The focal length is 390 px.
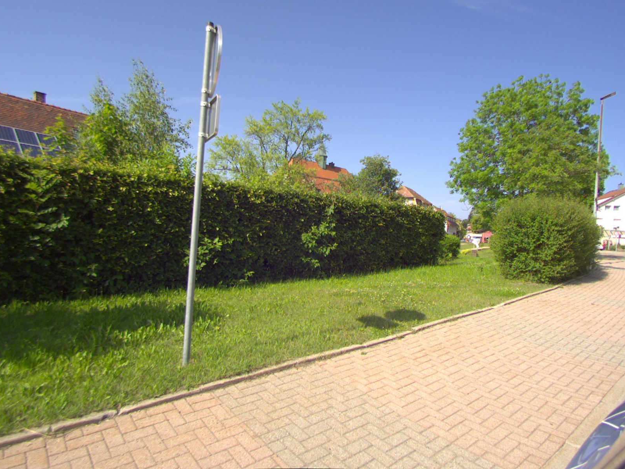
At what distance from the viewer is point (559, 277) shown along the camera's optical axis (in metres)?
10.8

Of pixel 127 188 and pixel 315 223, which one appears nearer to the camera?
pixel 127 188

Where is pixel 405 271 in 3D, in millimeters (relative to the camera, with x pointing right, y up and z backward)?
(2636, -1012, -11093)

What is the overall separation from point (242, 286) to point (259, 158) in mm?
36110

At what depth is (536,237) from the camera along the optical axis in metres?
9.76

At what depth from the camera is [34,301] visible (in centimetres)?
594

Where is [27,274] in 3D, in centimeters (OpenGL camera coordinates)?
(-428, -57, -572)

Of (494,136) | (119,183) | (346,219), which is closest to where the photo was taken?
(119,183)

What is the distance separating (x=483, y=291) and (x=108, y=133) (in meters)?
9.30

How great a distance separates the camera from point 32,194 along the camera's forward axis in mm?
5678

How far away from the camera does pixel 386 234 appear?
12227mm

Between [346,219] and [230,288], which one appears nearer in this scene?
[230,288]

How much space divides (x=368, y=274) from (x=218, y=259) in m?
4.24

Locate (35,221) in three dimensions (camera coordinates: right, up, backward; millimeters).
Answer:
(-4146, 184, -5700)

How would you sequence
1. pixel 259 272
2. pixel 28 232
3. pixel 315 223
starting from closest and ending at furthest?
pixel 28 232 < pixel 259 272 < pixel 315 223

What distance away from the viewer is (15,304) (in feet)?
16.5

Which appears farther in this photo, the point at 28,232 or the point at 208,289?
the point at 208,289

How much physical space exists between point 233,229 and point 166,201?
1.54 meters

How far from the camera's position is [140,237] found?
6.78m

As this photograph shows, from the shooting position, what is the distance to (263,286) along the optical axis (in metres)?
7.73

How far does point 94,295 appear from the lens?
6.36 m

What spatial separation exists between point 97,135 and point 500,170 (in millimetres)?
22127

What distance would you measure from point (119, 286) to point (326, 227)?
5.06 m
